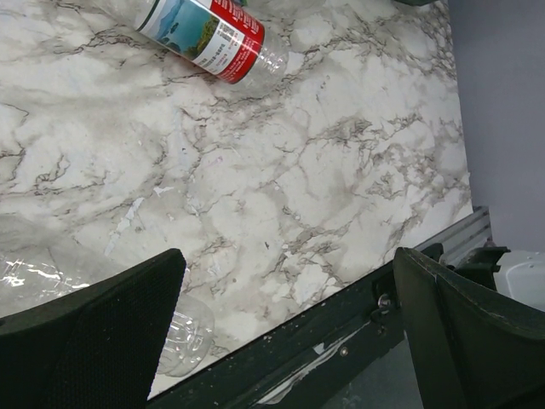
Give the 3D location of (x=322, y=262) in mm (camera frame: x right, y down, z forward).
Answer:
(64, 73, 462)

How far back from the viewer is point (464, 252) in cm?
69.9

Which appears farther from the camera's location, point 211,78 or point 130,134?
point 211,78

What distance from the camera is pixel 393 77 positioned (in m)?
0.564

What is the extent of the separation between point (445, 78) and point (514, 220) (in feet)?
1.067

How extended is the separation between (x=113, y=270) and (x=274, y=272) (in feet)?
0.553

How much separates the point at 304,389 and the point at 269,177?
0.255m

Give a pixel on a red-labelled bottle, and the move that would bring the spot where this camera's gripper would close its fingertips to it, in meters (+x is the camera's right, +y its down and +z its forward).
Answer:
(207, 32), offset (-0.059, -0.161, 0.160)

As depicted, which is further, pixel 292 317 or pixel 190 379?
pixel 292 317

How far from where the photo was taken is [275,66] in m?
0.350

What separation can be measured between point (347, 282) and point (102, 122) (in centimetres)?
34.3

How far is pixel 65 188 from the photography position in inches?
11.66

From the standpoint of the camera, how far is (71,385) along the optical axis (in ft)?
0.268

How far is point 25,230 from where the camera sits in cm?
28.1

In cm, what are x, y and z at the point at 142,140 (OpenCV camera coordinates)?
(-11.2, -5.6, 33.2)

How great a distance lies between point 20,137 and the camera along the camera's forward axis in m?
0.280

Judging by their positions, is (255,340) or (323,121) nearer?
(255,340)

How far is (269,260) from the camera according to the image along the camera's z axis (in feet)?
1.352
